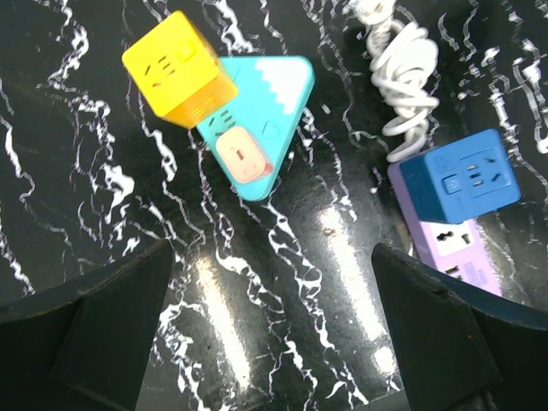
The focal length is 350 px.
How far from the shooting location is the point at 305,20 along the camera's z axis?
361mm

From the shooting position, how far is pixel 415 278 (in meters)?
0.106

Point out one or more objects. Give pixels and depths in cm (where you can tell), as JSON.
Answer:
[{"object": "yellow cube", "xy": [179, 67], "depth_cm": 26.2}, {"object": "coiled white cable", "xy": [397, 78]}, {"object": "lilac power strip", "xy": [469, 257], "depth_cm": 31.9}, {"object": "blue cube", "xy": [460, 184], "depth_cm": 25.8}, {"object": "teal triangular block", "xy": [258, 123], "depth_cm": 31.4}, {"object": "black marbled desk", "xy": [70, 177], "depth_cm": 34.8}]

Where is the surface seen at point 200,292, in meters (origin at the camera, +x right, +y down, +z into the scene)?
(-0.072, 0.086, 0.345)

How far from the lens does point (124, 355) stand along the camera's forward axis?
10.4 centimetres

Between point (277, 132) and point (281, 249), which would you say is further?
point (281, 249)

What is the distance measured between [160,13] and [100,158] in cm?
16.1

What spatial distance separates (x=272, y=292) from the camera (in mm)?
346

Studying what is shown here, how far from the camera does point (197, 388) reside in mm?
340

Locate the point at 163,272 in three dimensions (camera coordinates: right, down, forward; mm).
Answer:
(-44, 27, 140)

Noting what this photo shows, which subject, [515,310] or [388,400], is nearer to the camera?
[515,310]

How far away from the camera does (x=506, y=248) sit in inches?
13.87

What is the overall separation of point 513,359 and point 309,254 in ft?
0.941

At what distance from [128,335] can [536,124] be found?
42.6 centimetres

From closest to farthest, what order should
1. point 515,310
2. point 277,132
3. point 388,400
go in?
point 515,310, point 277,132, point 388,400

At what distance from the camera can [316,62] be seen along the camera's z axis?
14.11 inches

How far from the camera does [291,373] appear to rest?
0.342 m

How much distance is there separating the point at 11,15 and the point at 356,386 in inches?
20.07
